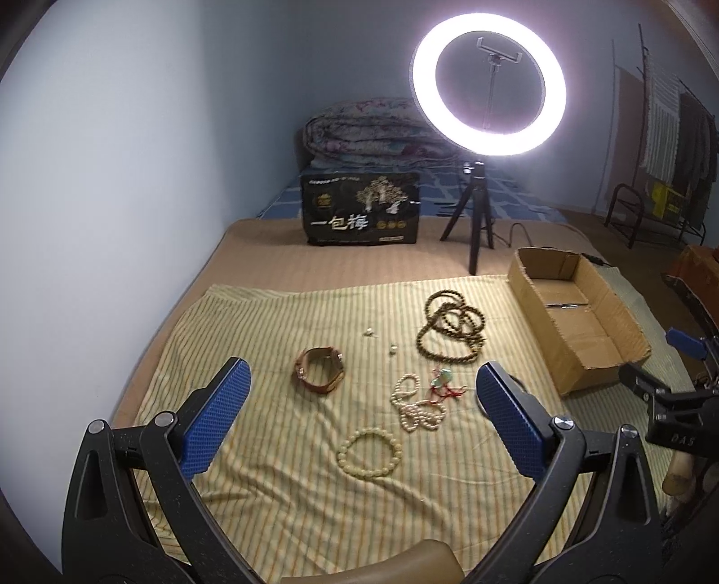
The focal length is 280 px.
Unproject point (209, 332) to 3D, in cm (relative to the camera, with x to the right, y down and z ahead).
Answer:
(-22.6, 7.4, 36.7)

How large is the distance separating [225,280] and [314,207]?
0.224 meters

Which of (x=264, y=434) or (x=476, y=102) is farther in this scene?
(x=476, y=102)

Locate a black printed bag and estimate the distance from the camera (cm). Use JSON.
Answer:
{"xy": [361, 208], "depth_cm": 53.2}

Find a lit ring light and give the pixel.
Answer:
[487,82]

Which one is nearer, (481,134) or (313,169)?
(481,134)

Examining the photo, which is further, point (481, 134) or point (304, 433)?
point (481, 134)

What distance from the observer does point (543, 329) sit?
30.7 centimetres

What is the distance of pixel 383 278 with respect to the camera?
475 millimetres

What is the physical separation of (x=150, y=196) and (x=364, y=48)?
53.17 inches

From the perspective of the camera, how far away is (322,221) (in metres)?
0.541

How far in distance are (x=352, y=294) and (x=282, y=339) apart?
0.437 ft

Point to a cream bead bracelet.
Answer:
(369, 452)

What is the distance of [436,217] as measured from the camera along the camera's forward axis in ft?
2.200

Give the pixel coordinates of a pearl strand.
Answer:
(415, 406)

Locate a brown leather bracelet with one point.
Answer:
(319, 370)

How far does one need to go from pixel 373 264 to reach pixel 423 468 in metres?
0.364

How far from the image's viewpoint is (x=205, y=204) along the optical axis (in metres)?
0.523

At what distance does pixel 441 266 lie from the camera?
50.1 centimetres

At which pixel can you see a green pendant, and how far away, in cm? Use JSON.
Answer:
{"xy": [442, 381], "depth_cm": 30.2}

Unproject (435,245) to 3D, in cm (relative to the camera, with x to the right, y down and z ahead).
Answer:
(15.6, -7.8, 56.1)

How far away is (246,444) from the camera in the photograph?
243 mm

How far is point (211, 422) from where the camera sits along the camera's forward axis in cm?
7.2
